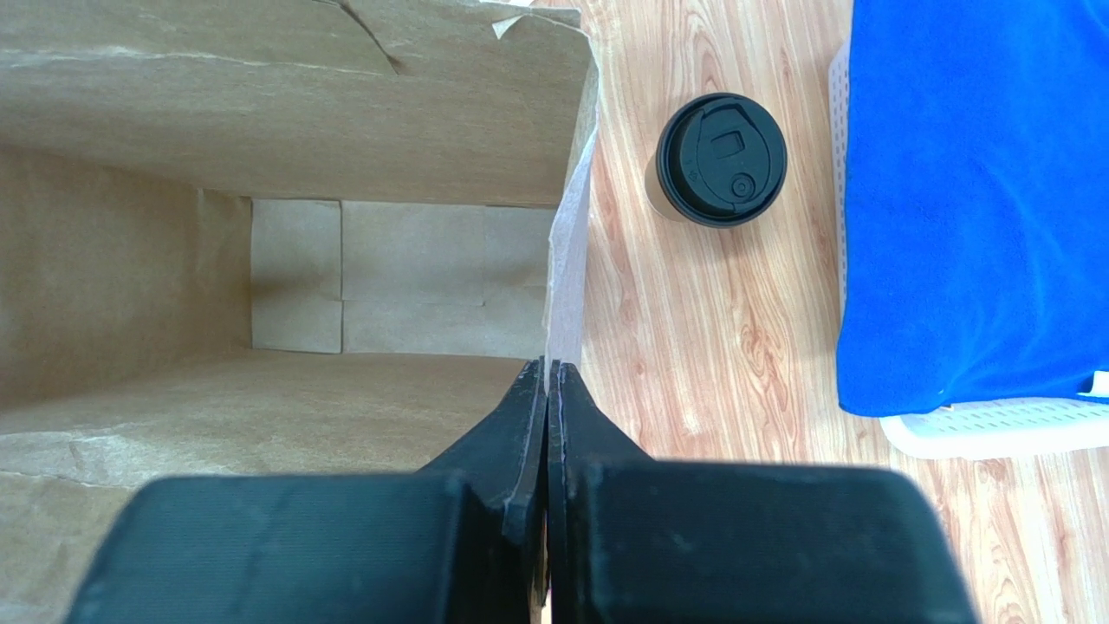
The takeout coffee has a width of 85 millimetres.
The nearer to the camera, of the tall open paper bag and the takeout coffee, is the tall open paper bag.
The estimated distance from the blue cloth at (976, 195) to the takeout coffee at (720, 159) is 160 millimetres.
